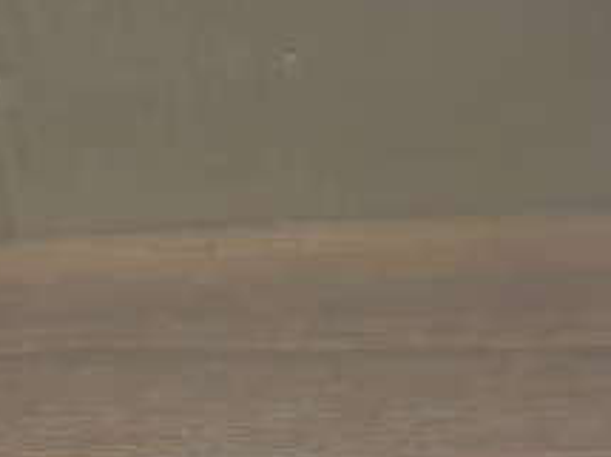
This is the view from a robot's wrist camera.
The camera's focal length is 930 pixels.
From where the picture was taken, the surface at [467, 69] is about 60.8 cm away.
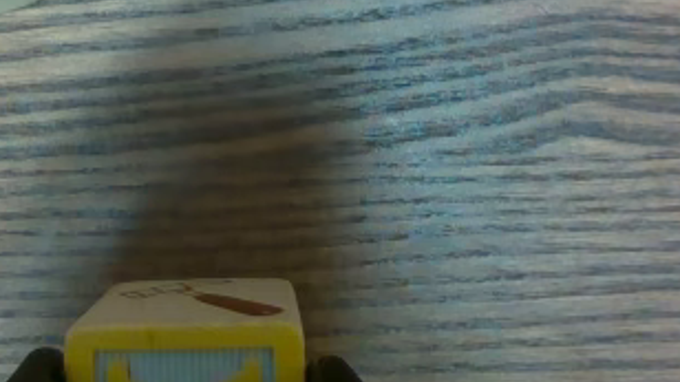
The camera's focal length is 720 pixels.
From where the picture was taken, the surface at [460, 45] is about 12.1 cm away.
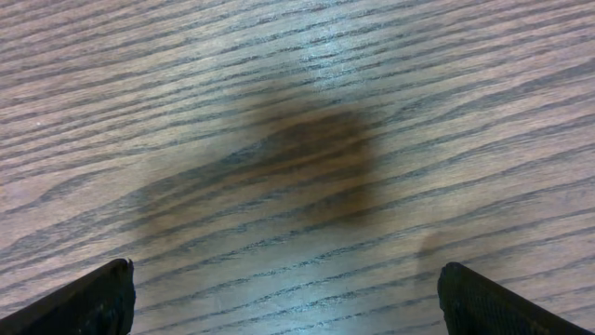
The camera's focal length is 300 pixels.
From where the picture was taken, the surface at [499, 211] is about 10.7 cm away.
